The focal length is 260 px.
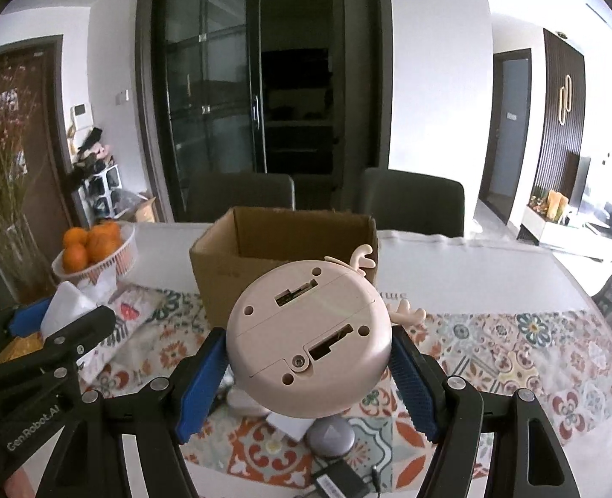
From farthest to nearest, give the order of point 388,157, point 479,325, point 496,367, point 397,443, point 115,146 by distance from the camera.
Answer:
1. point 115,146
2. point 388,157
3. point 479,325
4. point 496,367
5. point 397,443

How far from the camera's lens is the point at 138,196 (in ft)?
5.162

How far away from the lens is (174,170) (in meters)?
1.653

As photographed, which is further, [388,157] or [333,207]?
[333,207]

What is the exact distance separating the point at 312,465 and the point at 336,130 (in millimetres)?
1648

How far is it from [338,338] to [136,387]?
14.52 inches

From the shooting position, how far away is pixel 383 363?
9.2 centimetres

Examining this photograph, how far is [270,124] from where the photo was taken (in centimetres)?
156.0

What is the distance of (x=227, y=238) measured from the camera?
0.419 meters

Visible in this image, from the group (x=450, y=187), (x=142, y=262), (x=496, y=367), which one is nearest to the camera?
(x=496, y=367)

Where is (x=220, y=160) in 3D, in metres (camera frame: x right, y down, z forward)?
(-0.564, -0.586, 1.603)

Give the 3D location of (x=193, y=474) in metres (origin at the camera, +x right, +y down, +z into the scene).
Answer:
(-0.131, 0.256, 0.197)

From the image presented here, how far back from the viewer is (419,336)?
0.376 m

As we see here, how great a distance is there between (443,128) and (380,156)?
0.407 metres

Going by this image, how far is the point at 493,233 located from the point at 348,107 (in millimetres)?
2021

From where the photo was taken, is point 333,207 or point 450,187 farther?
point 333,207

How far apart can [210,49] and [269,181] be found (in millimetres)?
1241

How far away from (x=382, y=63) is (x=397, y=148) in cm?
49.0

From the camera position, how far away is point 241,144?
152.9 cm

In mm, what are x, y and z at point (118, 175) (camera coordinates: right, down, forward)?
(-1424, -576, 1578)

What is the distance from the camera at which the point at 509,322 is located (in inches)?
14.78

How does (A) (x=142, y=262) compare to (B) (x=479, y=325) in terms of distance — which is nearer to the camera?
(B) (x=479, y=325)

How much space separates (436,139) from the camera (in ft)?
4.070
